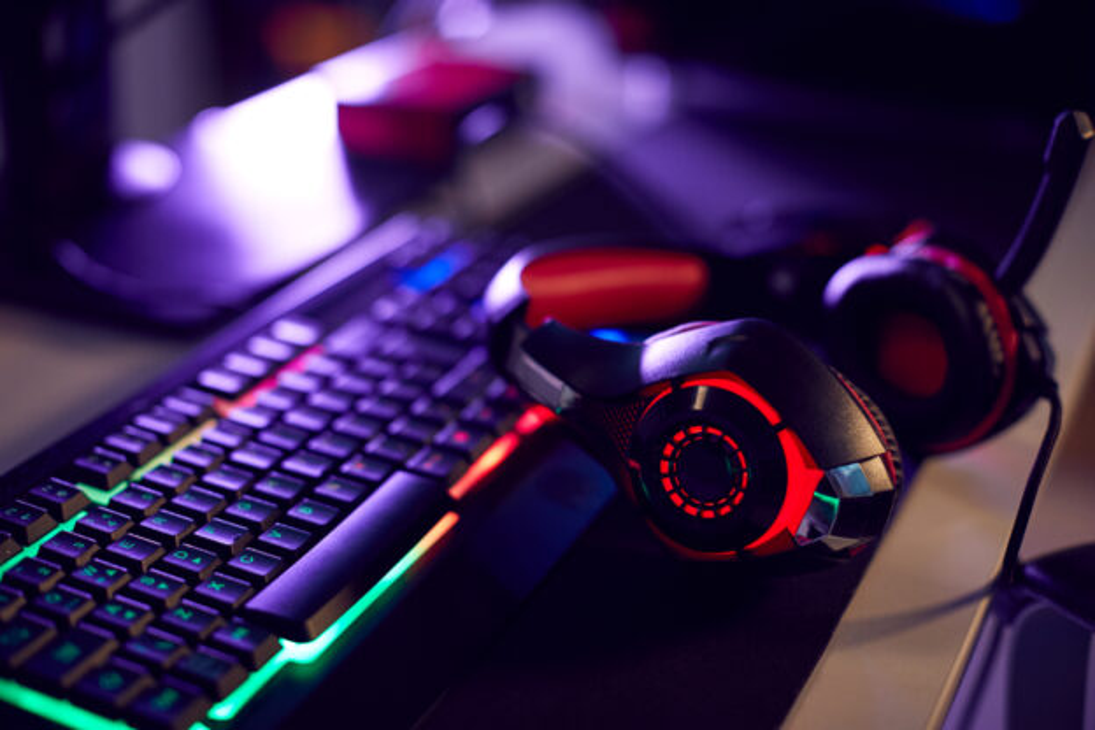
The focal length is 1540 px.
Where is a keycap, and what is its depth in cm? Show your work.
Pixel: (350, 557)
Edges: (267, 627), (437, 481)
Apparent size = √((437 - 267)² + (627 - 481)²) = 224 px
True size ≈ 8.9 cm
Distance = focal length × true size / apparent size = 1540 × 8.9 / 224 = 61.2 cm
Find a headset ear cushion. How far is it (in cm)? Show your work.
Pixel: (916, 344)
Edges: (850, 262), (980, 423)
Apparent size = √((980 - 850)² + (423 - 262)²) = 207 px
True size ≈ 9.0 cm
Distance = focal length × true size / apparent size = 1540 × 9.0 / 207 = 67.0 cm
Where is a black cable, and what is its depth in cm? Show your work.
Pixel: (1032, 486)
Edges: (1004, 583), (1055, 383)
Apparent size = √((1055 - 1004)² + (583 - 383)²) = 206 px
True size ≈ 8.5 cm
Distance = focal length × true size / apparent size = 1540 × 8.5 / 206 = 63.5 cm
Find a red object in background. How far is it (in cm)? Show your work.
Pixel: (427, 111)
Edges: (343, 141), (527, 74)
Apparent size = √((527 - 343)² + (141 - 74)²) = 196 px
True size ≈ 12.8 cm
Distance = focal length × true size / apparent size = 1540 × 12.8 / 196 = 100.6 cm
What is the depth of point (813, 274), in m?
0.761
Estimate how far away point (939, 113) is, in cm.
113.1
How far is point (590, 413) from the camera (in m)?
0.627
